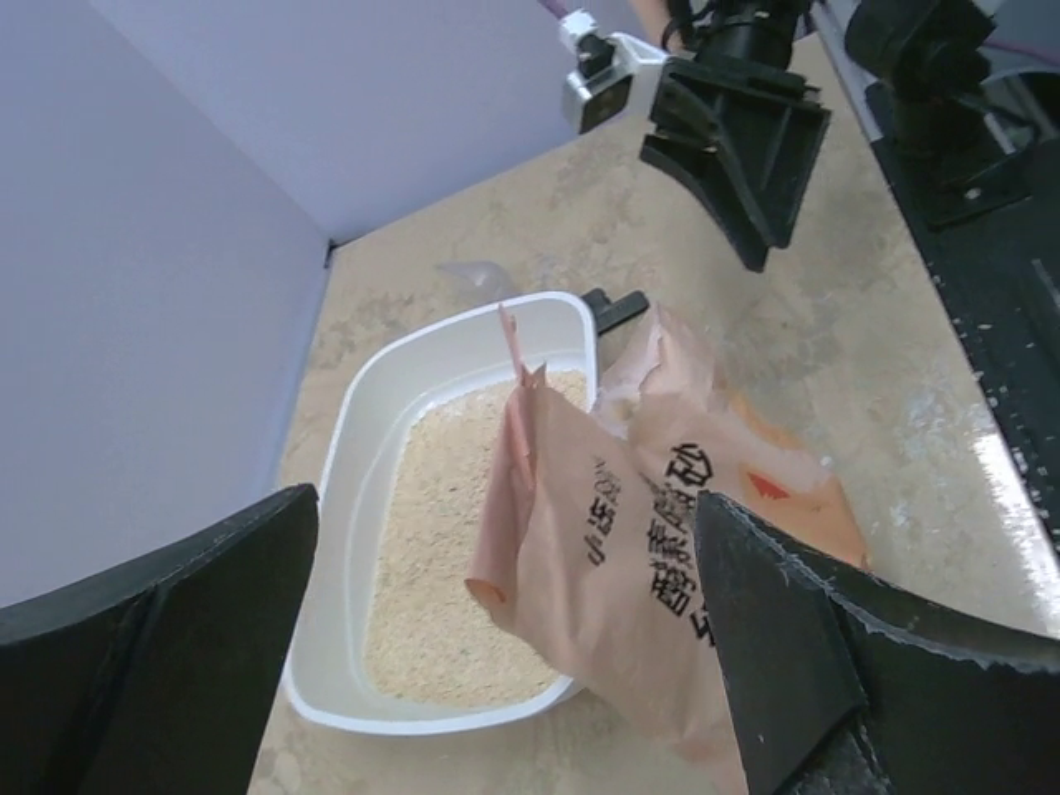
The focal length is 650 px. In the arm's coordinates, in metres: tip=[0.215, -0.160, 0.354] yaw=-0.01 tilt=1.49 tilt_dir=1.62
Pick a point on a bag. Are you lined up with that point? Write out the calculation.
Bag: at (583, 570)
Where the gripper would land if it went straight down: (818, 725)
Gap right in the image ≈ -0.029 m
Gap up in the image ≈ 0.024 m
Image right, in the arm's axes = (cos(yaw), sin(yaw)) = (cos(-0.01), sin(-0.01)) = (1.000, -0.010)
Image up, in the arm's axes = (-sin(yaw), cos(yaw)) = (0.010, 1.000)
Move = gap right * image right + gap up * image up = -0.029 * (1.000, -0.010) + 0.024 * (0.010, 1.000) = (-0.029, 0.024) m
Target = tip + move = (0.215, -0.160) + (-0.029, 0.024) = (0.186, -0.136) m
Length of the move = sqrt((-0.029)^2 + 0.024^2) = 0.038 m
Lined up (within 0.02 m)? 0.038 >= 0.02, so no
